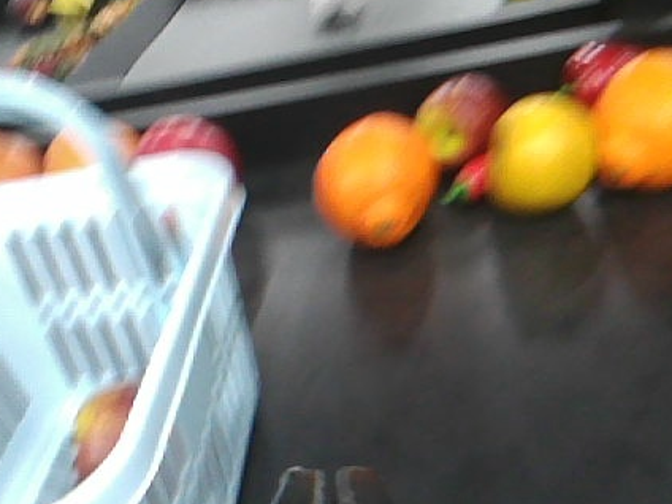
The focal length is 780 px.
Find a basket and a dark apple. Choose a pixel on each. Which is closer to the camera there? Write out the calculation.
Basket: pixel (30, 294), depth ≈ 49.2 cm
Dark apple: pixel (593, 64), depth ≈ 68.7 cm
Depths: 49.2 < 68.7
Closer: basket
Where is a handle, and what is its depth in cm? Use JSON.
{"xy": [16, 99], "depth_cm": 27.7}
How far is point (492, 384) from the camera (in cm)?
47.5
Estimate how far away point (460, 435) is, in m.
0.447
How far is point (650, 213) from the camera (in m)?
0.593
